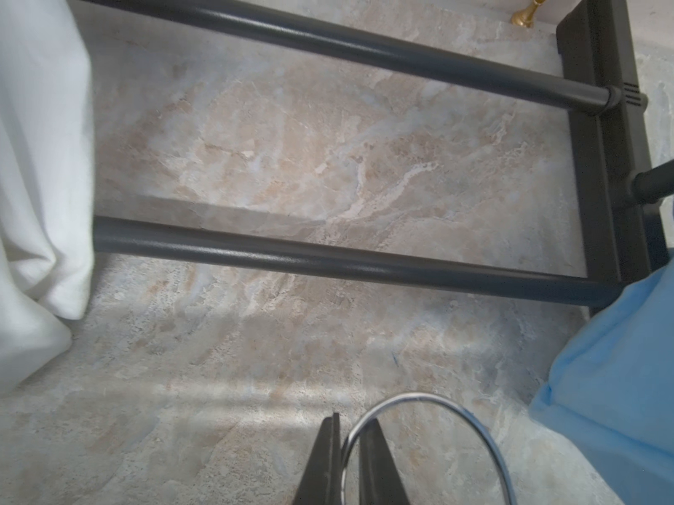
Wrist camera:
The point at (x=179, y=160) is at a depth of 21cm.
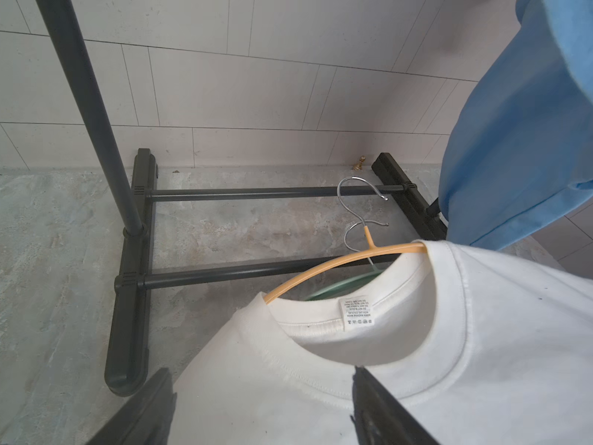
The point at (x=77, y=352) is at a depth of 25cm.
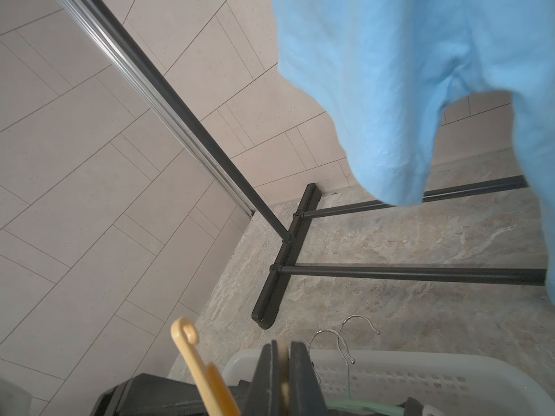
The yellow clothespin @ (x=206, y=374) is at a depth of 10cm.
